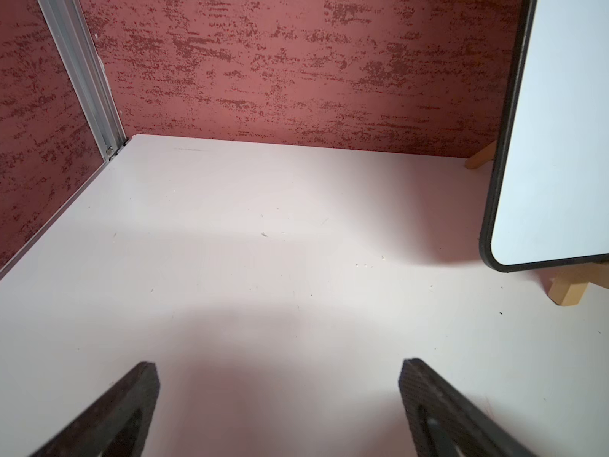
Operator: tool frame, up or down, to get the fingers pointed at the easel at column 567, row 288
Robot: Down.
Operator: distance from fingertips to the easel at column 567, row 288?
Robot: 11.4 inches.
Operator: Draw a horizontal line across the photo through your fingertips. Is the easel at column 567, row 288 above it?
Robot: Yes.
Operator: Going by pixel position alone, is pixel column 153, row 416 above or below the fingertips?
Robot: Below.
